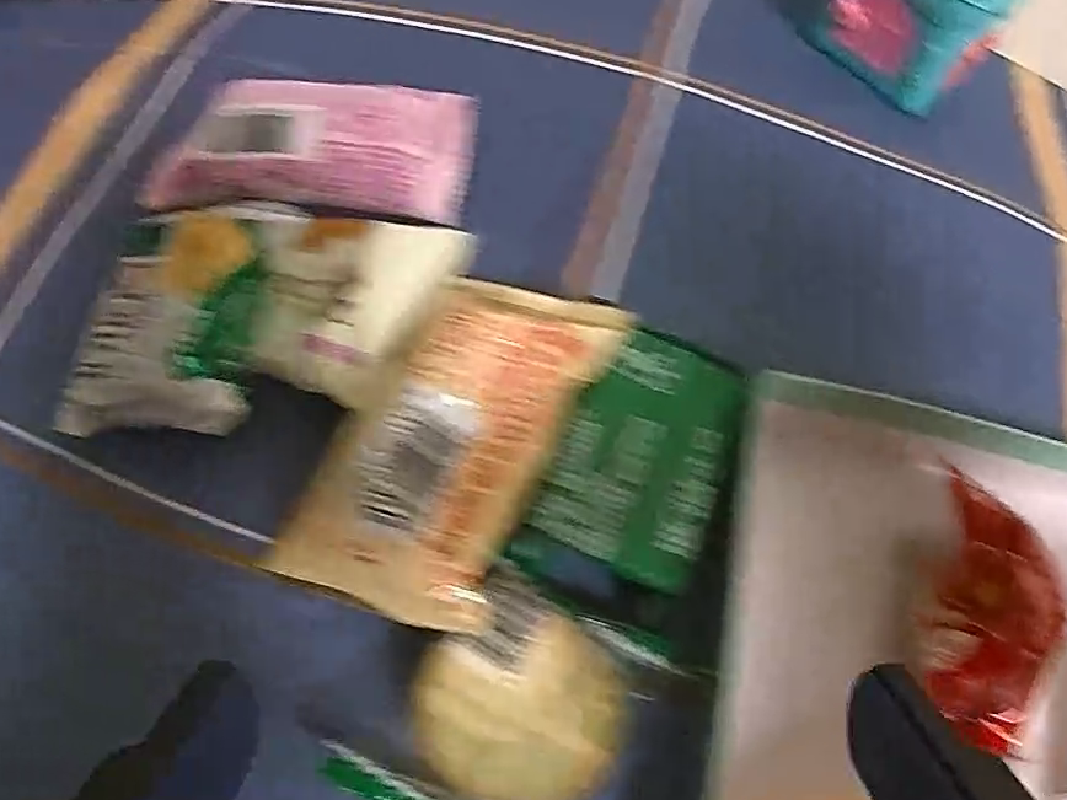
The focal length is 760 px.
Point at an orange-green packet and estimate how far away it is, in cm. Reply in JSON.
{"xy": [424, 484], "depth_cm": 17.3}
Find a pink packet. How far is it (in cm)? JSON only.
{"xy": [355, 146], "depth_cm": 21.9}
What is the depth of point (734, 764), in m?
0.19
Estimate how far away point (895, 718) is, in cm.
9.2
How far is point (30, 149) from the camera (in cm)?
24.7
